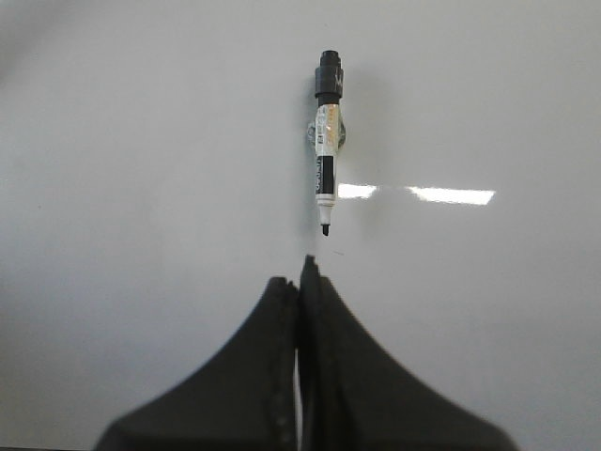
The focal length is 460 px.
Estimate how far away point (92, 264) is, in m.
0.361
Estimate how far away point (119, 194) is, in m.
0.364
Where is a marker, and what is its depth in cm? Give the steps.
Location: (329, 74)
Endpoints: (326, 235), (329, 50)
Apparent size = sqrt((329 - 326)^2 + (235 - 50)^2) = 185 px
Actual size: about 13.9 cm
Distance = focal length * actual size / apparent size = 460 * 13.9 / 185 = 34.6 cm
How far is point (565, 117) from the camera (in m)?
0.365
